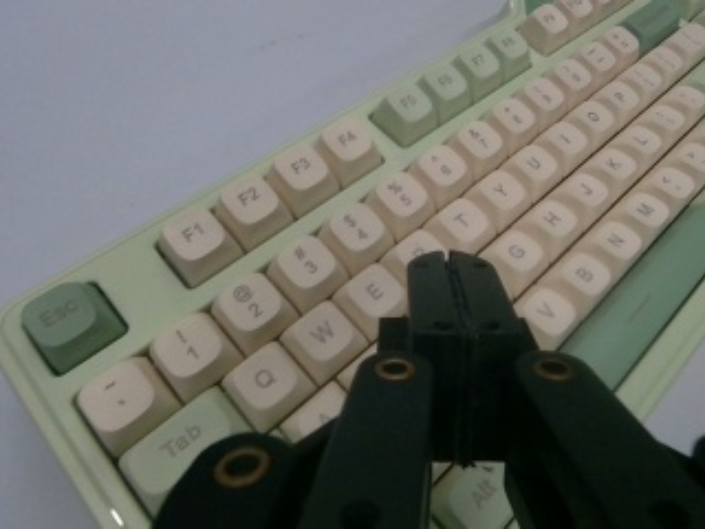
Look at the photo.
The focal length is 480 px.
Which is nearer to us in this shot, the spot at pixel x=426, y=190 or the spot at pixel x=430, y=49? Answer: the spot at pixel x=426, y=190
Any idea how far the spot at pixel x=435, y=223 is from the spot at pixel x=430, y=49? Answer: 5.5in
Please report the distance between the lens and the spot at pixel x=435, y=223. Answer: 5.9in
